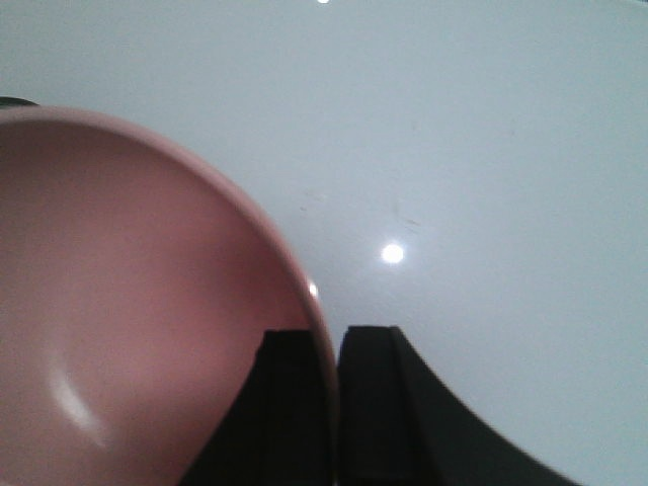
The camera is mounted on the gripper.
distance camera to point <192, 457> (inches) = 6.1
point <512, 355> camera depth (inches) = 13.7
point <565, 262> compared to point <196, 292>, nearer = point <196, 292>
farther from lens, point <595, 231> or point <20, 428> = point <595, 231>
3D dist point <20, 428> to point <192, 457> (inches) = 2.1
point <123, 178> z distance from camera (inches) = 5.5
